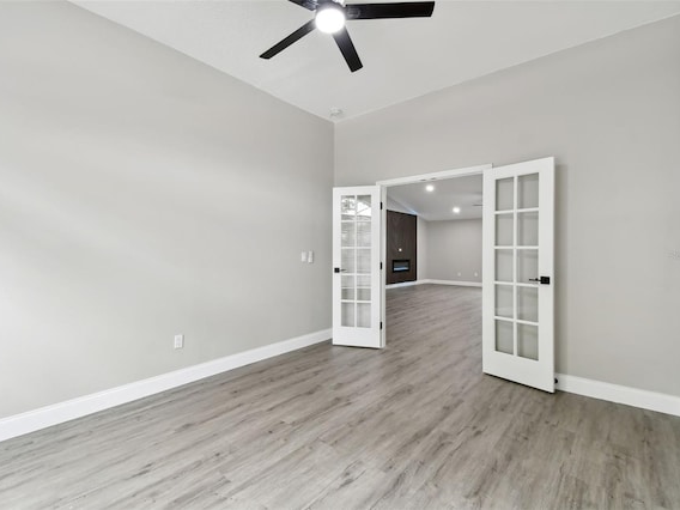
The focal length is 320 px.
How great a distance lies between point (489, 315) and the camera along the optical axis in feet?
11.2

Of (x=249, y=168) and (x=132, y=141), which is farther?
(x=249, y=168)

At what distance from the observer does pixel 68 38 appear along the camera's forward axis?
2.38m

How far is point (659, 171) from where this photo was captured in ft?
8.76

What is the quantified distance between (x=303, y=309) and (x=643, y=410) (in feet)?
11.1

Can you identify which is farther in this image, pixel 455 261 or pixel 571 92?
pixel 455 261

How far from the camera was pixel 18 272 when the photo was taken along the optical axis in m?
2.15

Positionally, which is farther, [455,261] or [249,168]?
[455,261]

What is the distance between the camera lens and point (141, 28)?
2.70 metres

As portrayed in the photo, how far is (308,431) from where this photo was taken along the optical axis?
2271 mm

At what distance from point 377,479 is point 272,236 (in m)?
2.77

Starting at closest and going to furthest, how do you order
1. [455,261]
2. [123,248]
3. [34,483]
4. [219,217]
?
[34,483], [123,248], [219,217], [455,261]

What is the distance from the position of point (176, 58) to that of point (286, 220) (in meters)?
2.00

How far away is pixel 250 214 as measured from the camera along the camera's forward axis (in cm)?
365

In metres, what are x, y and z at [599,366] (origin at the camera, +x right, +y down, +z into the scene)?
(2.26, 0.98, 2.89)

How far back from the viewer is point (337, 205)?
443cm

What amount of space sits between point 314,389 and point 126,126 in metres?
2.85

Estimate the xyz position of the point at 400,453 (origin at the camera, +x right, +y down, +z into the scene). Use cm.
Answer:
(38, 126, 205)

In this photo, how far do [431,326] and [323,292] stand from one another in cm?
211

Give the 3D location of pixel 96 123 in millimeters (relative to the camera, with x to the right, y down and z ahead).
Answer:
(-1973, -1058, 2509)

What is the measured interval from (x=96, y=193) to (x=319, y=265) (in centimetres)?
269

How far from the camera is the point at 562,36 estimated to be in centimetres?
290

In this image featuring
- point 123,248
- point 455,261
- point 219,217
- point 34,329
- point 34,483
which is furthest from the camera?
point 455,261
